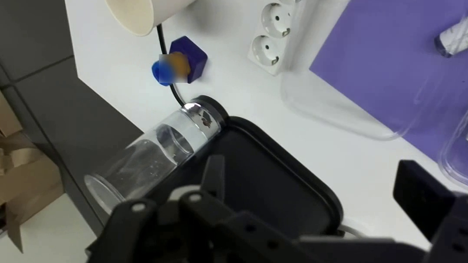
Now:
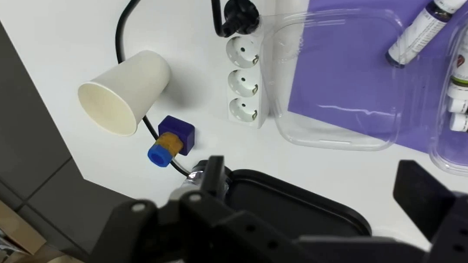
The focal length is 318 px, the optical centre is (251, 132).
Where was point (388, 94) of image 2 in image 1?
[418, 83]
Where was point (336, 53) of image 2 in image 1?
[384, 20]
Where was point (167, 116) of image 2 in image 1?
[184, 36]
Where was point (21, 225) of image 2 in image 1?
[2, 105]
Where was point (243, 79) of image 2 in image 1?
[277, 17]
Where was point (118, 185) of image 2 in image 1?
[110, 95]
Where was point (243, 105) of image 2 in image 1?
[266, 47]
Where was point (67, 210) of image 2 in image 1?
[52, 106]
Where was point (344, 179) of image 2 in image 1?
[336, 159]
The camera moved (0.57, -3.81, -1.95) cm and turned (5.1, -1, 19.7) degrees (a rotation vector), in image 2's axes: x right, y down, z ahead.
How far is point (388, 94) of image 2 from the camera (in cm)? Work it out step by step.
Same point in image 1: (418, 83)
Lens distortion: small
Without the rotation = (418, 83) rotated by (-5.1, 1, -19.7) degrees = (401, 57)
Disparity in y = 57 − 94 = -37 px
Pixels from centre = 57 − 132 = -75 px
Depth = (focal length × move down − pixels from centre × move ahead) ÷ disparity = (318 × (-3.81) − (-75) × (-1.95)) ÷ (-37) = (-1211.58 − 146.25) ÷ (-37) = -1357.83 ÷ (-37) = 36.7 cm
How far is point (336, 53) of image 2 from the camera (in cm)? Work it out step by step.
Same point in image 1: (384, 20)
Lens distortion: small
Without the rotation = (384, 20) rotated by (-5.1, 1, -19.7) degrees = (346, 12)
Disparity in y = 12 − 53 = -41 px
Pixels from centre = 12 − 132 = -120 px
Depth = (focal length × move down − pixels from centre × move ahead) ÷ disparity = (318 × (-3.81) − (-120) × (-1.95)) ÷ (-41) = (-1211.58 − 234) ÷ (-41) = -1445.58 ÷ (-41) = 35.3 cm
